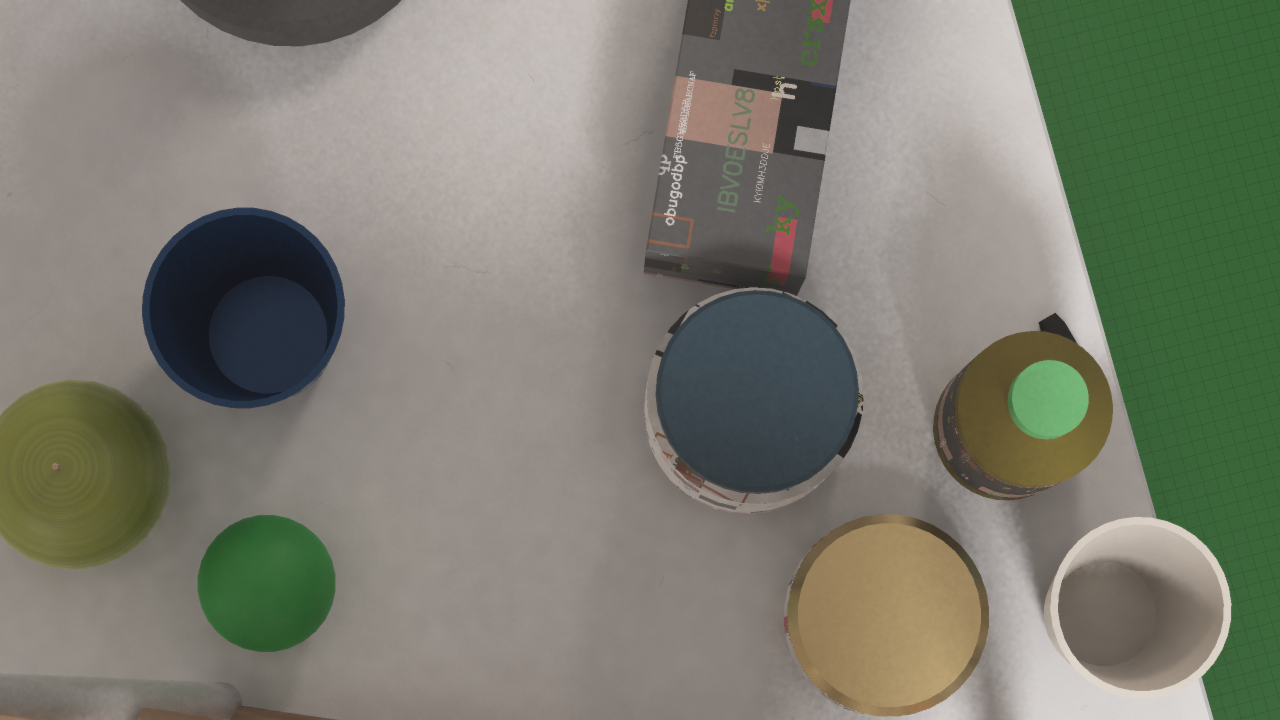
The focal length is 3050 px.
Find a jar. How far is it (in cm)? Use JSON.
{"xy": [752, 400], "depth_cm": 122.6}
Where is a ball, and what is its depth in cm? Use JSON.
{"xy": [266, 583], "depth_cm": 125.5}
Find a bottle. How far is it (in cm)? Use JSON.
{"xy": [1023, 416], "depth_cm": 119.1}
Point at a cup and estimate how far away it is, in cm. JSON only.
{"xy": [1139, 608], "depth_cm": 131.2}
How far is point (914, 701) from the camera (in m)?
1.28
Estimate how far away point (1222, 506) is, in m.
1.93
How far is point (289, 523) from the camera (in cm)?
127.6
